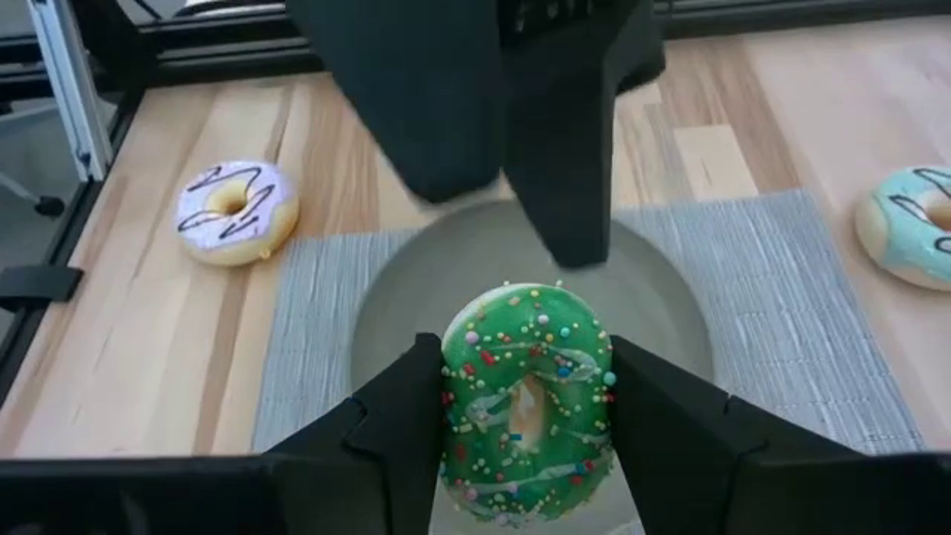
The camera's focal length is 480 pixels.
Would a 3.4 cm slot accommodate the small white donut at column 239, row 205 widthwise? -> No
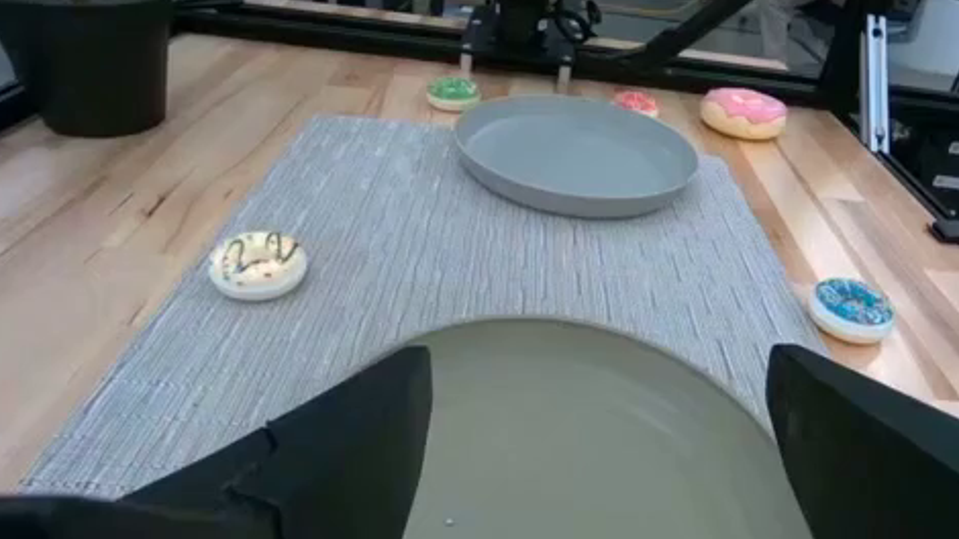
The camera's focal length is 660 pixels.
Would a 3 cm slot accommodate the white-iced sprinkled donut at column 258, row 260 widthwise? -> No
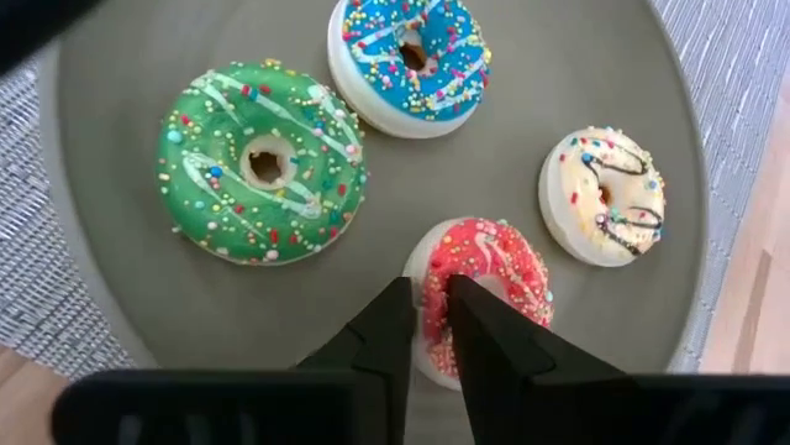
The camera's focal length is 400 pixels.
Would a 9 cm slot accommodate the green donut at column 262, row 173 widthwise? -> Yes
